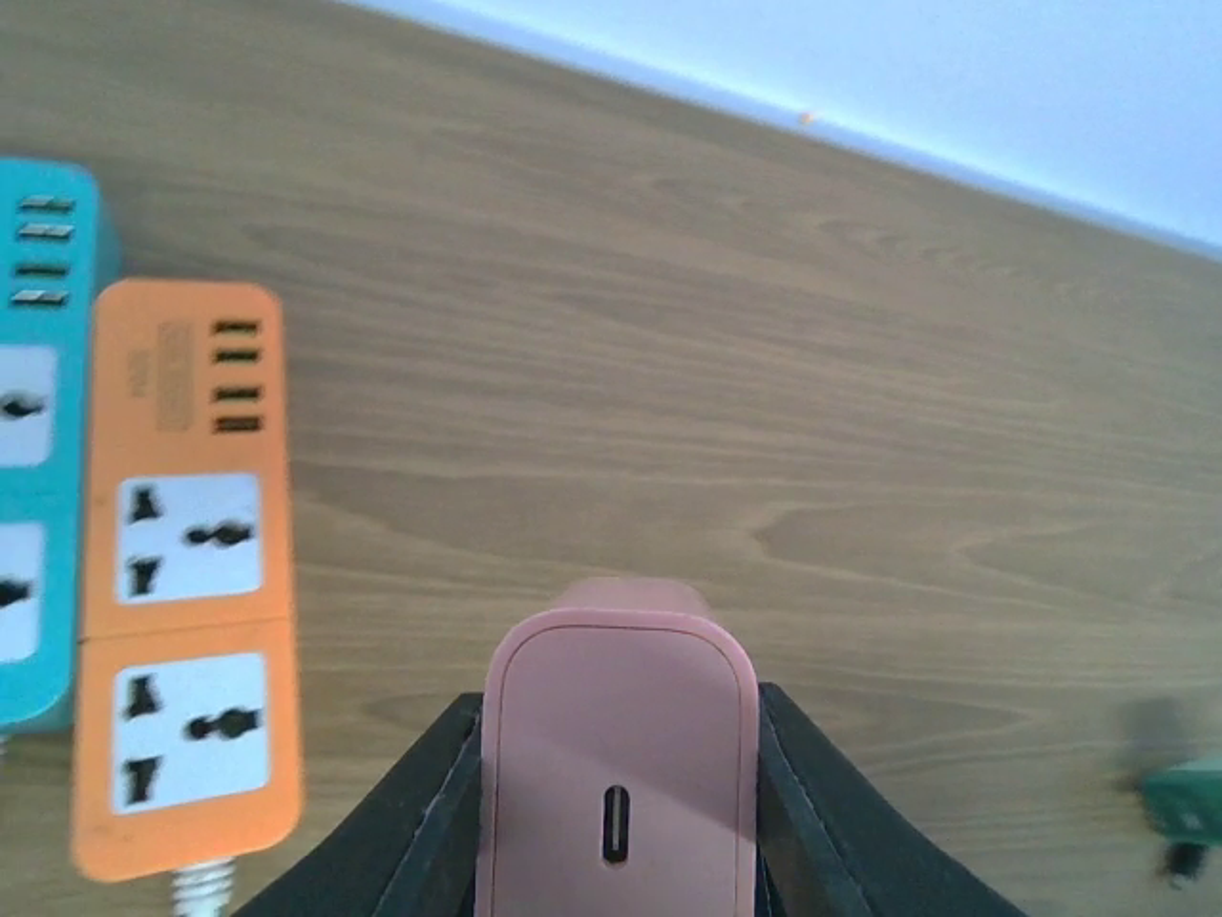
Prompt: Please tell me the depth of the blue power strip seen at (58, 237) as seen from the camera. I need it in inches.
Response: 8 inches.

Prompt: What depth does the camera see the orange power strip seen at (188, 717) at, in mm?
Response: 184 millimeters.

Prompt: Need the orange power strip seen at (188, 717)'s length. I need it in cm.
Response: 16 centimeters.

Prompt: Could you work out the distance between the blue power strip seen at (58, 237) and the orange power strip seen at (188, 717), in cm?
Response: 14 centimeters.

